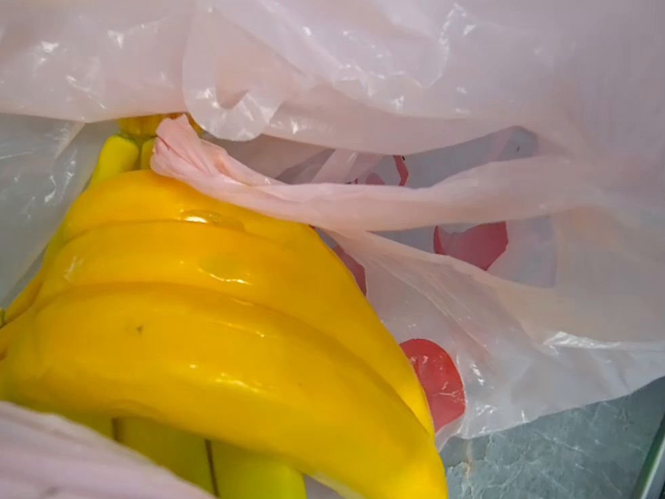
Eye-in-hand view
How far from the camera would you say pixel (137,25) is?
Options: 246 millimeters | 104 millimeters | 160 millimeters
104 millimeters
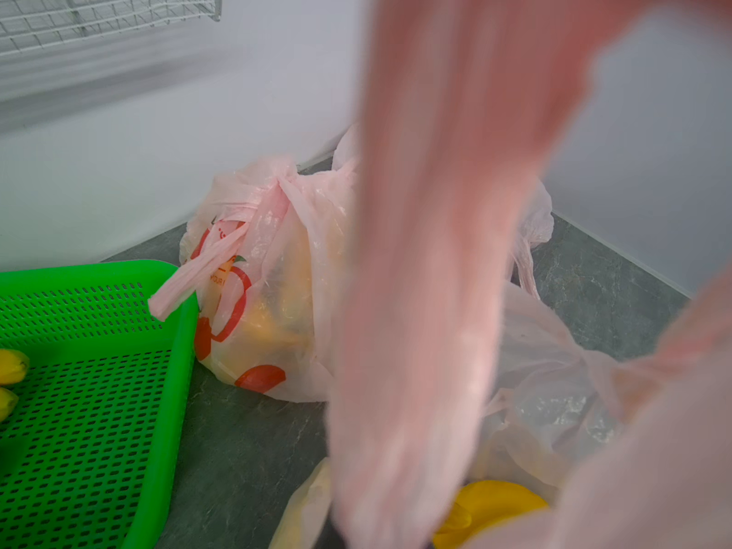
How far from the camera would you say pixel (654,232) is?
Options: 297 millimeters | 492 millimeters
492 millimeters
